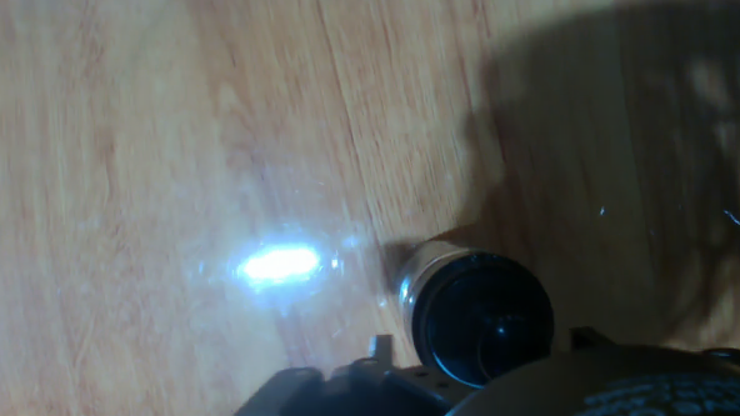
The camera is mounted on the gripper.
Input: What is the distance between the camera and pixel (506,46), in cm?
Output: I'd say 36.4cm.
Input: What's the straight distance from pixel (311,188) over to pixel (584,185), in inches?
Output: It comes to 7.0in.
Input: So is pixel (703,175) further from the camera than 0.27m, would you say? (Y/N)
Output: Y.
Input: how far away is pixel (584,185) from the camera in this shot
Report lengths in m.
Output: Maybe 0.365m.
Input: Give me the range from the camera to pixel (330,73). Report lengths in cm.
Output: Looks like 36.2cm.
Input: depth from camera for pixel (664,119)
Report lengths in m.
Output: Pixel (664,119) sits about 0.366m away.
